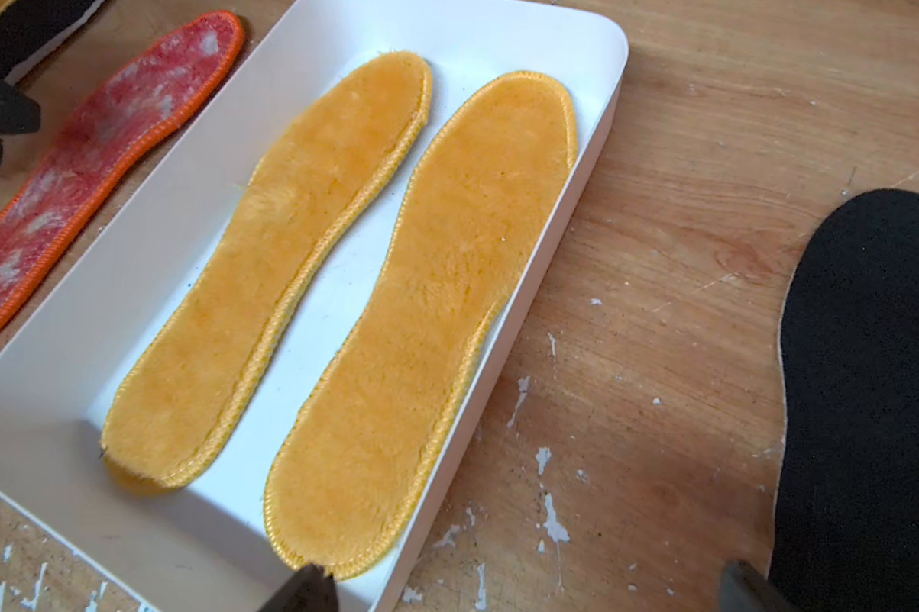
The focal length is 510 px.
Depth comparison of the black insole at (x=901, y=485) and the yellow insole at (x=336, y=154): the farther is the yellow insole.
Measured along its longest side, the yellow insole at (x=336, y=154) is about 23.3 cm.
From the viewpoint of this photo, the red-and-white mottled insole at (x=143, y=104) is 31.6 cm away.
The distance of the black insole at (x=901, y=485) from the red-and-white mottled insole at (x=143, y=104) is about 42.5 cm.
